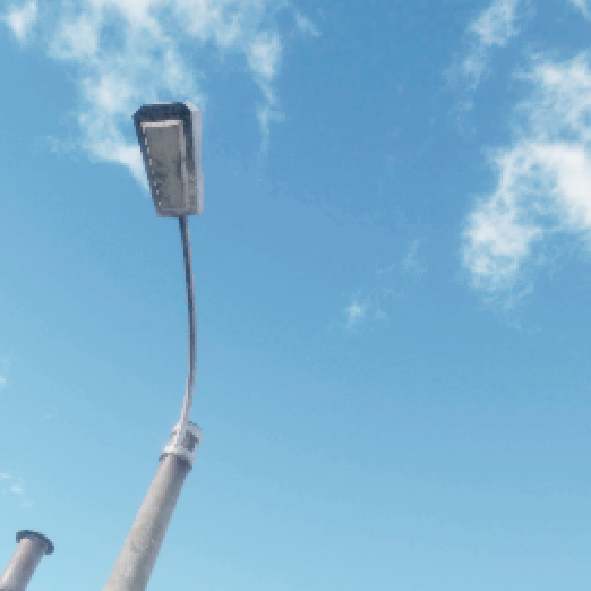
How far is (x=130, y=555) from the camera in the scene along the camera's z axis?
5.02 meters

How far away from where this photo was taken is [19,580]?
45.9 ft

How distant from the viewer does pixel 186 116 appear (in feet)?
19.3

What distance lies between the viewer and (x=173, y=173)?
19.7 ft

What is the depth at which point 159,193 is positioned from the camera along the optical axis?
6083 mm

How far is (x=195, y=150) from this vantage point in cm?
602

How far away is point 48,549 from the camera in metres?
15.0
